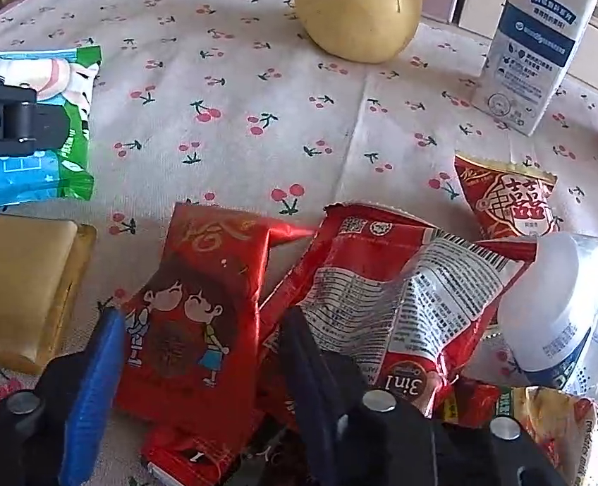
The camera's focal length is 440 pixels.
Is the distance from the camera to the spot at pixel (144, 470) greater than the distance to the spot at pixel (214, 47)? (Y/N)
N

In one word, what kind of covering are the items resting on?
Tablecloth

Along the viewing direction, how far away is the pear at (357, 1) (millimeters)? Number only.
213

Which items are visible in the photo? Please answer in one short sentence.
There are several red packets, a blue and green packet, a round yellowish item, a carton, a white bottle-like container and a tan block-shaped item.

What's the camera's distance to the blue wrapper at (8, 174) (millimeters)? Number only.
133

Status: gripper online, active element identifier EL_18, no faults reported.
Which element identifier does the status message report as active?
It is EL_18.

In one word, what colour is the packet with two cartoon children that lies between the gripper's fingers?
Red

